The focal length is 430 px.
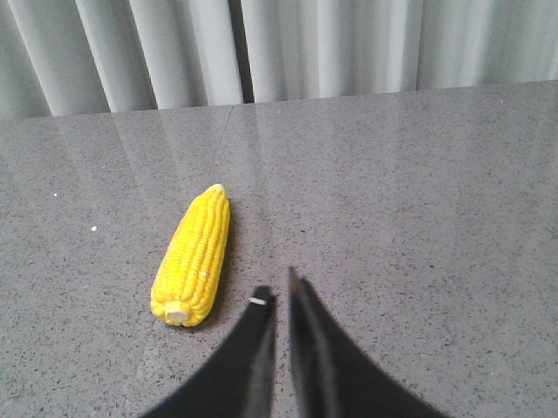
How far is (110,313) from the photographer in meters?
0.370

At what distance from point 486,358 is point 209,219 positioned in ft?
0.808

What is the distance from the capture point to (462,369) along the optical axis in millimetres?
298

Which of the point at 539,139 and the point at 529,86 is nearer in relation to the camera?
the point at 539,139

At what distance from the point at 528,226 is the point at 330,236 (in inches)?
7.40

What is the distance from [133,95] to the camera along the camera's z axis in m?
0.771

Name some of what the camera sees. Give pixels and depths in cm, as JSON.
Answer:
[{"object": "corn", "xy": [193, 258], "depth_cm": 35.1}]

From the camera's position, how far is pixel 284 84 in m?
0.755

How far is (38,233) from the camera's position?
47.6cm

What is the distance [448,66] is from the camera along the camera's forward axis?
725 mm

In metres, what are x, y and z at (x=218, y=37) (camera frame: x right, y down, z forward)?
(-0.093, -0.259, 0.694)

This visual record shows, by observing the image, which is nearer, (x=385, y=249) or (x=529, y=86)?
(x=385, y=249)

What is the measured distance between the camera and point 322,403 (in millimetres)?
71

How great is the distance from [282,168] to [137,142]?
0.248 metres

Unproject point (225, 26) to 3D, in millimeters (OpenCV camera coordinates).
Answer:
(-81, -274, 686)

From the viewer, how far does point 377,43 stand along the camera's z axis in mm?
705

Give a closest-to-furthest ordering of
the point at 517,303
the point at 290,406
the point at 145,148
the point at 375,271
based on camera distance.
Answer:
1. the point at 290,406
2. the point at 517,303
3. the point at 375,271
4. the point at 145,148

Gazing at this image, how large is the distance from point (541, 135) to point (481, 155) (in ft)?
0.319
